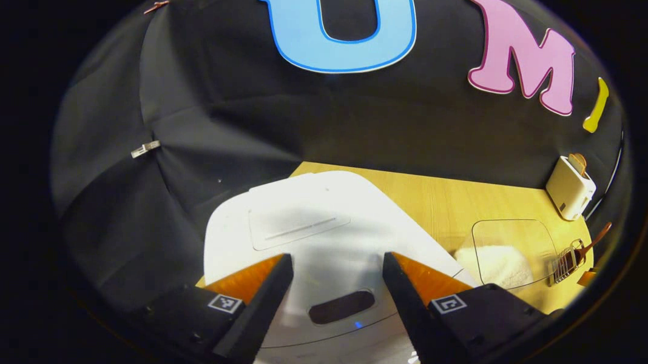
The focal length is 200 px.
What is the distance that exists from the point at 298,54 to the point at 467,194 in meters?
0.619

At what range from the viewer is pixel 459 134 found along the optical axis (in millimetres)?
381

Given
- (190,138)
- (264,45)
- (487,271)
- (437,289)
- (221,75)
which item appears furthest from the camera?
(190,138)

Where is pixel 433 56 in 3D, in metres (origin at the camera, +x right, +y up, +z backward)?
(0.206, 0.275, -0.253)

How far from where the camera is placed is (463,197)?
0.465 metres

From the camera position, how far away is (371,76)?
33.8 centimetres

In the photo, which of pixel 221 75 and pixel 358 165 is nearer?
pixel 221 75

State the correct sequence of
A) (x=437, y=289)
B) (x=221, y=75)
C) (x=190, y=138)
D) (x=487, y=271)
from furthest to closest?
(x=190, y=138) > (x=221, y=75) > (x=487, y=271) > (x=437, y=289)

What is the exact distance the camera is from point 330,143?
0.548 m

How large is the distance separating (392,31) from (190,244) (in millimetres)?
945

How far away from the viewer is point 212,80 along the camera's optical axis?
42.7cm

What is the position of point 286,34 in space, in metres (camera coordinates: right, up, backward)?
(-0.088, 0.348, -0.290)

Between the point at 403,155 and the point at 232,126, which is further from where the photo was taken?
the point at 232,126

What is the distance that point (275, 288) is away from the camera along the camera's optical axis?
11.1cm

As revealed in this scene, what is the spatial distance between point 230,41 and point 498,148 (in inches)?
30.24

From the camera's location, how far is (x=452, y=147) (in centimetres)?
42.2

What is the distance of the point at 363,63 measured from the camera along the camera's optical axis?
311 mm

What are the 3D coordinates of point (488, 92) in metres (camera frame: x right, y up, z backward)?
(0.349, 0.214, -0.259)

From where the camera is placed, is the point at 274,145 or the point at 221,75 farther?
the point at 274,145

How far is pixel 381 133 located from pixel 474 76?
28.4 centimetres

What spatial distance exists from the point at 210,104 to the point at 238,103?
114 mm

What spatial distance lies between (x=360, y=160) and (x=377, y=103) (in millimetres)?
222

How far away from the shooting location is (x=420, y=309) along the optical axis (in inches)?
2.63
